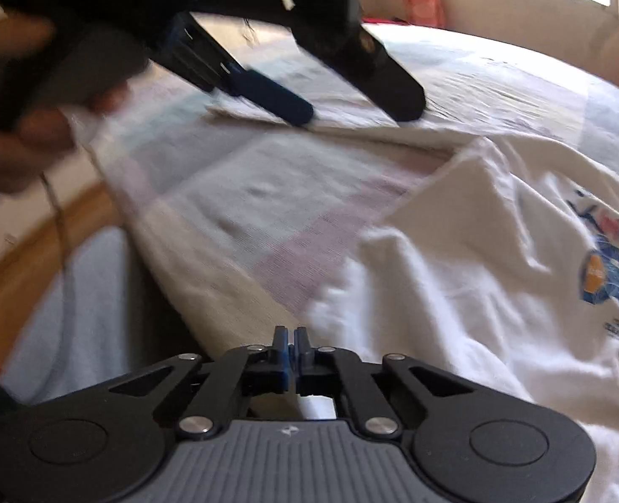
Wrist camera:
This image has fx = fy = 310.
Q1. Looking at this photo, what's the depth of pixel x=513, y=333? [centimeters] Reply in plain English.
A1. Pixel x=513, y=333 sits 16.0 cm from the camera.

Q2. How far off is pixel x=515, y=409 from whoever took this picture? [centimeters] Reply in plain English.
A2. Measured from the camera, pixel x=515, y=409 is 5.5 cm away.

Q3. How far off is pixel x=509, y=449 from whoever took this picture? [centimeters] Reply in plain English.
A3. From the viewpoint of this photo, pixel x=509, y=449 is 4.4 cm away.

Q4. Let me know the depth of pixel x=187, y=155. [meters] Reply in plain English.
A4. Pixel x=187, y=155 is at a depth of 0.425 m.

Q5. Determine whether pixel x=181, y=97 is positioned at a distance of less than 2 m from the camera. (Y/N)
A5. Y

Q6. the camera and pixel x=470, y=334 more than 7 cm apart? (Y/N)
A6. Y

